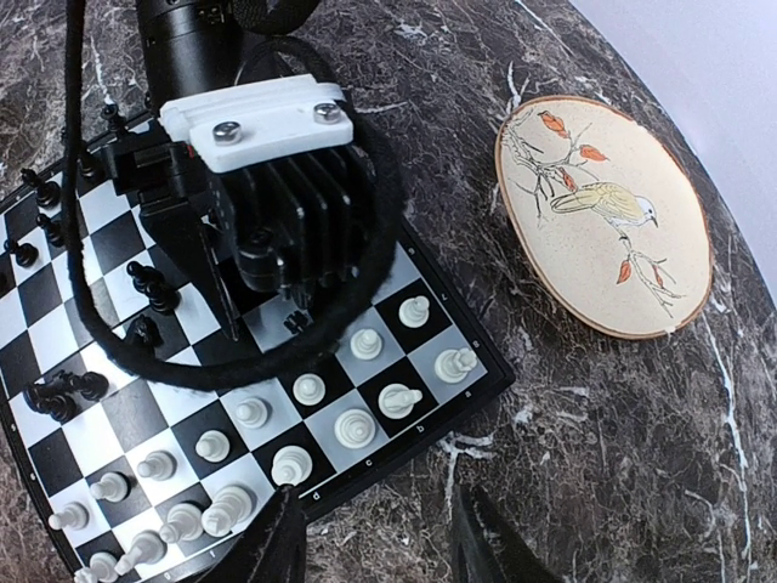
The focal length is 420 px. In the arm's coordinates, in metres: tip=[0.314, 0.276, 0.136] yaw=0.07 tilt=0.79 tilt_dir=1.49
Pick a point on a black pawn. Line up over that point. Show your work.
Black pawn: pixel (26, 254)
Where the gripper would land: (347, 466)
Error right in the picture ≈ -0.208 m
Error up in the picture ≈ 0.106 m
Picture right, in the arm's axes = (cos(yaw), sin(yaw)) = (cos(0.07), sin(0.07)) = (0.998, 0.070)
Picture up, in the arm's axes = (-sin(yaw), cos(yaw)) = (-0.070, 0.998)
Move = error right · picture right + error up · picture up = -0.208 · (0.998, 0.070) + 0.106 · (-0.070, 0.998) = (-0.215, 0.091) m
New position = tip + move = (0.314, 0.276) + (-0.215, 0.091) = (0.099, 0.367) m
Length of the move = √((-0.215)² + 0.091²) = 0.233 m
Lined up before the move (within 0.02 m)? 0.233 ≥ 0.02, so no
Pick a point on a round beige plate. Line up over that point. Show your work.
Round beige plate: pixel (605, 209)
Where the gripper would land: (347, 466)
Error right in the picture ≈ 0.185 m
Error up in the picture ≈ 0.163 m
Picture right, in the arm's axes = (cos(yaw), sin(yaw)) = (cos(0.07), sin(0.07)) = (0.998, 0.070)
Picture up, in the arm's axes = (-sin(yaw), cos(yaw)) = (-0.070, 0.998)
Move = error right · picture right + error up · picture up = 0.185 · (0.998, 0.070) + 0.163 · (-0.070, 0.998) = (0.173, 0.176) m
New position = tip + move = (0.314, 0.276) + (0.173, 0.176) = (0.487, 0.452) m
Length of the move = √(0.173² + 0.176²) = 0.247 m
Lined up before the move (within 0.02 m)? 0.247 ≥ 0.02, so no
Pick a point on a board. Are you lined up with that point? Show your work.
Board: pixel (141, 418)
Where the gripper would land: (347, 466)
Error right in the picture ≈ -0.109 m
Error up in the picture ≈ 0.018 m
Picture right, in the arm's axes = (cos(yaw), sin(yaw)) = (cos(0.07), sin(0.07)) = (0.998, 0.070)
Picture up, in the arm's axes = (-sin(yaw), cos(yaw)) = (-0.070, 0.998)
Move = error right · picture right + error up · picture up = -0.109 · (0.998, 0.070) + 0.018 · (-0.070, 0.998) = (-0.110, 0.010) m
New position = tip + move = (0.314, 0.276) + (-0.110, 0.010) = (0.204, 0.286) m
Length of the move = √((-0.110)² + 0.010²) = 0.110 m
Lined up (within 0.02 m)? 0.110 ≥ 0.02, so no
